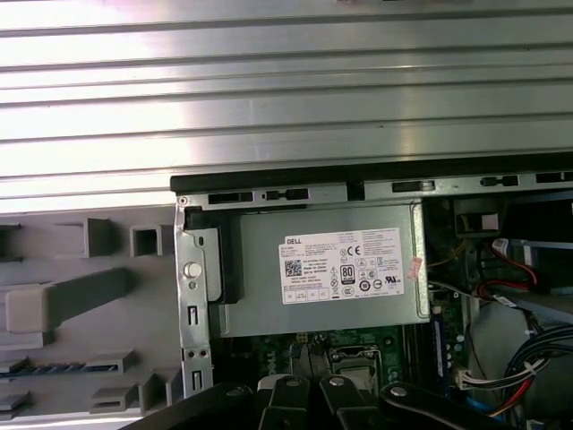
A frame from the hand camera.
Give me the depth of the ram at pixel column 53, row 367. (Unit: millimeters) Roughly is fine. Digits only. 356
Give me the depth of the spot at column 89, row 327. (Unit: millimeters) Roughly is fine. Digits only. 367
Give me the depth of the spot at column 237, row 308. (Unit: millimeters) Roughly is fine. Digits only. 222
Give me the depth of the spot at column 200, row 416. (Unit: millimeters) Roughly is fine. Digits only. 87
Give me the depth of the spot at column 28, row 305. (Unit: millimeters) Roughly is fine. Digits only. 231
